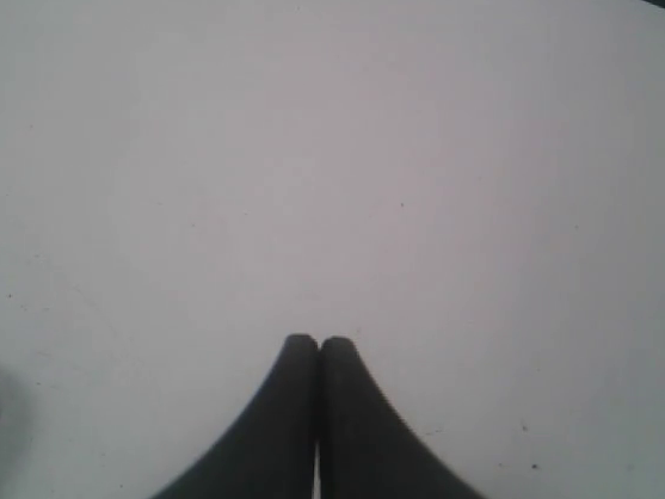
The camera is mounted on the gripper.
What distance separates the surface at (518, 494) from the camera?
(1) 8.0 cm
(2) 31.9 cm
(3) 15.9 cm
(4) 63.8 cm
2
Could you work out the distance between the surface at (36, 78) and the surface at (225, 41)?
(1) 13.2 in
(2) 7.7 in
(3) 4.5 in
3
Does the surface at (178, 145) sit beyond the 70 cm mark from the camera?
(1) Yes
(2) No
2
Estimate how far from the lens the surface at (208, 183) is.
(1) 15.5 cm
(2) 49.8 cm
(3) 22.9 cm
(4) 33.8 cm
4
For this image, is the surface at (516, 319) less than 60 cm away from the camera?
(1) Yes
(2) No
1
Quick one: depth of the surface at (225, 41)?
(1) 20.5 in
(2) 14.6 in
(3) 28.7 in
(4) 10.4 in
2
